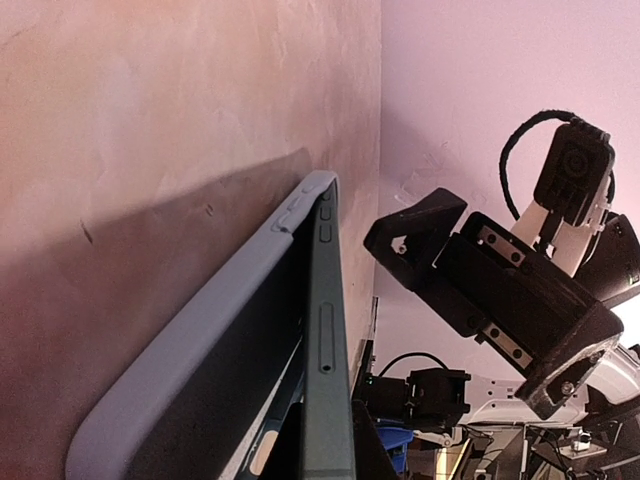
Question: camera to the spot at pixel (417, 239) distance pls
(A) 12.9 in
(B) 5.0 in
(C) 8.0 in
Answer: (C) 8.0 in

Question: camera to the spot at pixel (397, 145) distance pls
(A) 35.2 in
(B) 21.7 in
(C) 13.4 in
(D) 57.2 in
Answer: (B) 21.7 in

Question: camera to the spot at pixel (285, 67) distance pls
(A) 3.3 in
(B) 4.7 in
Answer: (B) 4.7 in

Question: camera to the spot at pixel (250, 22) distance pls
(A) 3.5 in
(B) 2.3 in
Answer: (A) 3.5 in

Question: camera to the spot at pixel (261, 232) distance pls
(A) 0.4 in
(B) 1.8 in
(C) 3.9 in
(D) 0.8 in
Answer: (C) 3.9 in

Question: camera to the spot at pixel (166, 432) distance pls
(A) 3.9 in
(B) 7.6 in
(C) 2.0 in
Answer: (C) 2.0 in

